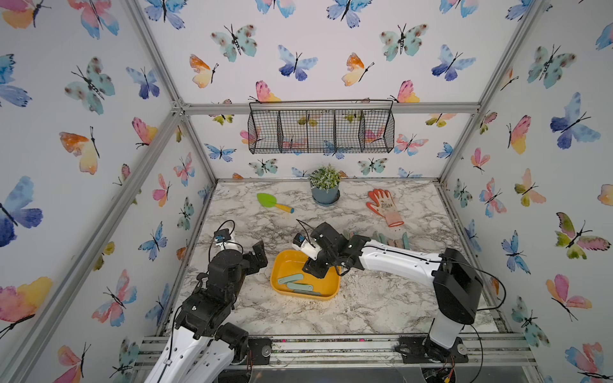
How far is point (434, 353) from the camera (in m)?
0.650
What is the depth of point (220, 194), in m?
1.175
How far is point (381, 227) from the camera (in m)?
1.059
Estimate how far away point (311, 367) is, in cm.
73.1
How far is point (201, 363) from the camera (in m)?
0.579
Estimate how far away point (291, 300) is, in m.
0.858
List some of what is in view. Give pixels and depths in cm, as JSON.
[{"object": "potted green plant", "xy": [326, 180], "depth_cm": 101.4}, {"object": "green toy garden trowel", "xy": [266, 199], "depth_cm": 115.8}, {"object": "red and pink glove", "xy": [387, 208], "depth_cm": 110.3}, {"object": "aluminium base rail", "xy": [359, 350], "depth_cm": 76.5}]
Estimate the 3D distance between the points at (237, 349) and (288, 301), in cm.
24.5
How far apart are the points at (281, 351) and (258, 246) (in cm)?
37.3
